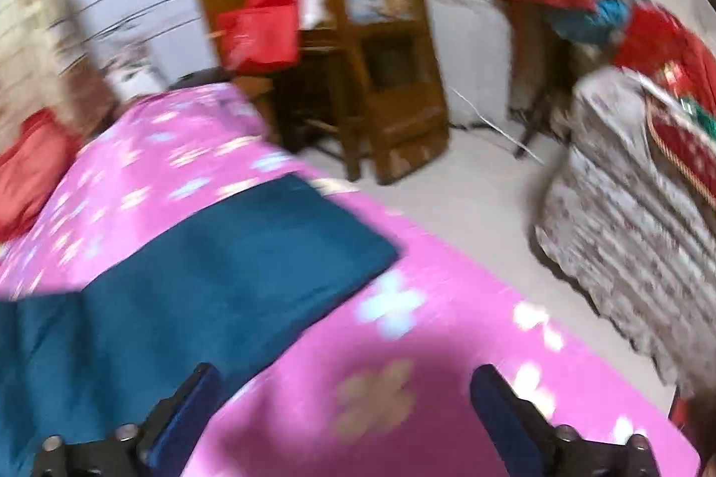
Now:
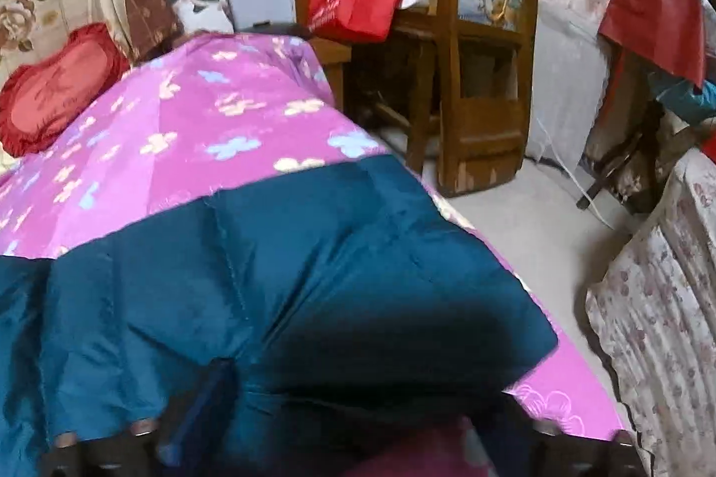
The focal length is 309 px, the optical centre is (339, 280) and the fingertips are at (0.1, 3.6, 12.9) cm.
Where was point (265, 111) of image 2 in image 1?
[210, 154]
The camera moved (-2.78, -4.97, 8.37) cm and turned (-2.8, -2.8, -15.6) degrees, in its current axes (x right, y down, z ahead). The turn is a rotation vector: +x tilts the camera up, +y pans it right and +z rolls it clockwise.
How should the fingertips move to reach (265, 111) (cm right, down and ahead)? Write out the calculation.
Match in image 1: (210, 154)
Lens distortion: too large to triangulate
Estimated depth ≈ 27.4 cm
Right of the camera ≈ -7.6 cm
Down from the camera ≈ -17.2 cm
From the fingertips = (right, down, depth) − fingertips = (-7.6, -17.2, 27.4) − (0.1, 3.6, 12.9) = (-7.7, -20.8, 14.5) cm
If I closed now, would that point be between the fingertips? no
